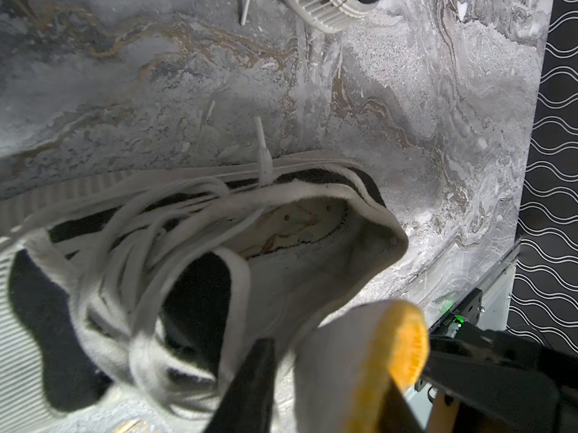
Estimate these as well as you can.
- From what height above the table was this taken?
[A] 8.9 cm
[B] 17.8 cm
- B
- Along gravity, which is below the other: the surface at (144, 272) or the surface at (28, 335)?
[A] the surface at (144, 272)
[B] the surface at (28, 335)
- B
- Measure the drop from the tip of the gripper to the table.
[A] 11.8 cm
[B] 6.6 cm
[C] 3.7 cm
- A
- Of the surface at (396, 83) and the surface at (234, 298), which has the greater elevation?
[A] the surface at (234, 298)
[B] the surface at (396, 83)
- A
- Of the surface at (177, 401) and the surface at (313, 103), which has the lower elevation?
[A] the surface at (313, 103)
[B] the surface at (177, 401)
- A
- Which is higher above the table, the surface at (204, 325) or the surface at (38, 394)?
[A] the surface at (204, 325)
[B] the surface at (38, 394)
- A
